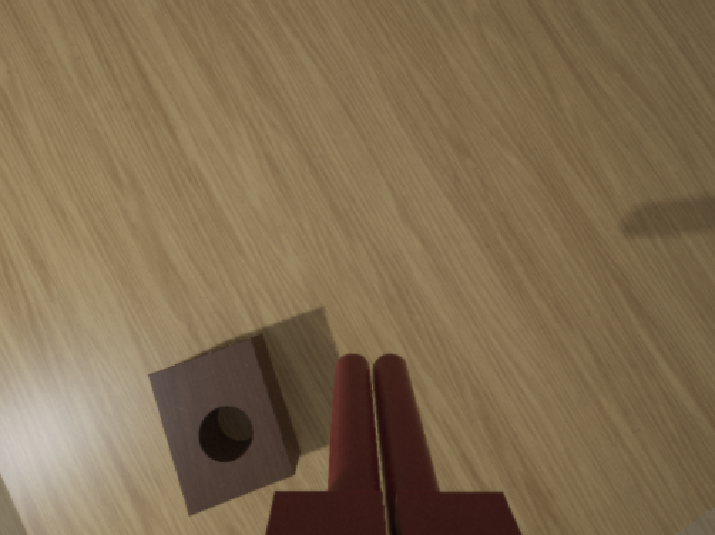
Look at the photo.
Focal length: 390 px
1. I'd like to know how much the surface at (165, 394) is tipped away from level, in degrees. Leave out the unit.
0
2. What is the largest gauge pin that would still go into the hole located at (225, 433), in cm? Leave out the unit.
3
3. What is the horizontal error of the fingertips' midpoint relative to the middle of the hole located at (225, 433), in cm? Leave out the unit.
10
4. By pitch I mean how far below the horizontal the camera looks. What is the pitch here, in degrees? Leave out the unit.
84
